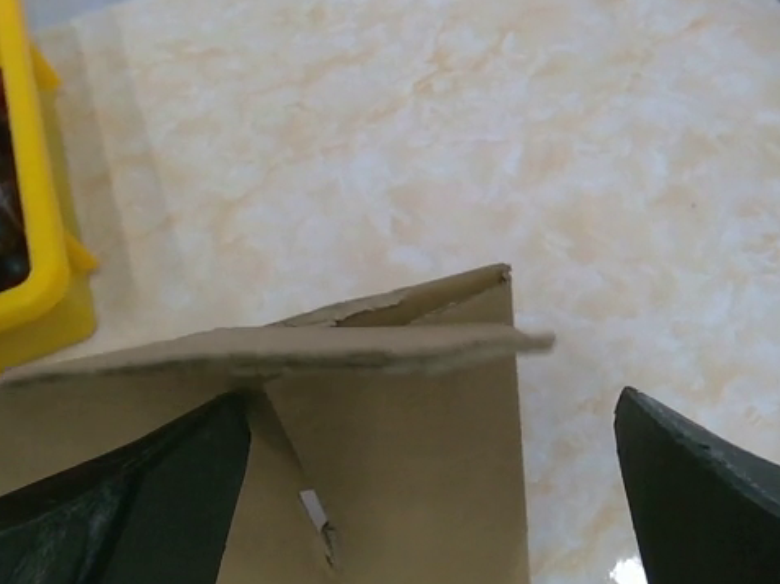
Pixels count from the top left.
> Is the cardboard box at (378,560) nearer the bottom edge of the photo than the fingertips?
Yes.
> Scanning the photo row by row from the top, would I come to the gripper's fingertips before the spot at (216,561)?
Yes.
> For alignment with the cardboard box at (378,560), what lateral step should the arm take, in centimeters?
1.7 centimetres left to line up with the cardboard box.
